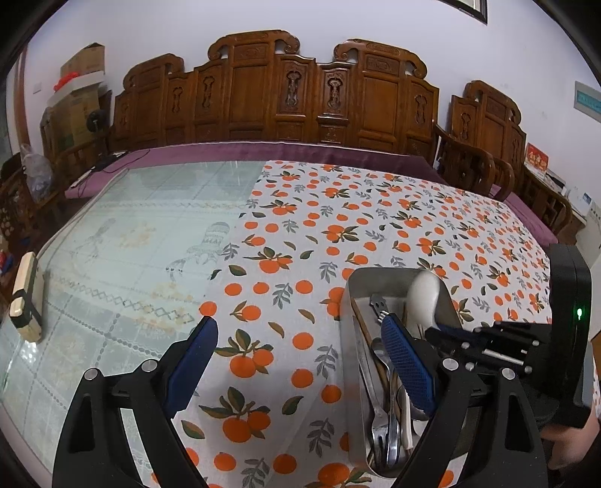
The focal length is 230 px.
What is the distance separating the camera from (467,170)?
0.731 meters

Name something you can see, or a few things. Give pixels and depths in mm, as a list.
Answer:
- metal fork (379,423): 157 mm

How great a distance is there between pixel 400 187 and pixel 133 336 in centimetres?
61.6

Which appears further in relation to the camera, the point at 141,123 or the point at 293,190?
the point at 141,123

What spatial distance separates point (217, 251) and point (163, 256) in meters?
0.094

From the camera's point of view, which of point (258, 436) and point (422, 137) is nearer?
point (258, 436)

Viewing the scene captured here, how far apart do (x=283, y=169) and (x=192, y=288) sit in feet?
1.263

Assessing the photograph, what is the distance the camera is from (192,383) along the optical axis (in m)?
0.076

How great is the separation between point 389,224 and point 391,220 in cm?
1.6

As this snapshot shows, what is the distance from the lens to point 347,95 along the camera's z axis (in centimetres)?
97.6

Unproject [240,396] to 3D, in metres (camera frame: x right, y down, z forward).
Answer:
(-0.056, 0.134, 0.184)

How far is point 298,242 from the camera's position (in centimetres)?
34.8

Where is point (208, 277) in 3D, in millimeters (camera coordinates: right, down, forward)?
(-123, 30, 293)

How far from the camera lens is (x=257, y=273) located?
0.297 metres

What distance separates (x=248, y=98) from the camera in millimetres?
1016

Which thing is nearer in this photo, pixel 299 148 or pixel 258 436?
pixel 258 436

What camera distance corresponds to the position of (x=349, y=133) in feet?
3.519

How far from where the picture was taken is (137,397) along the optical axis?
0.166 ft
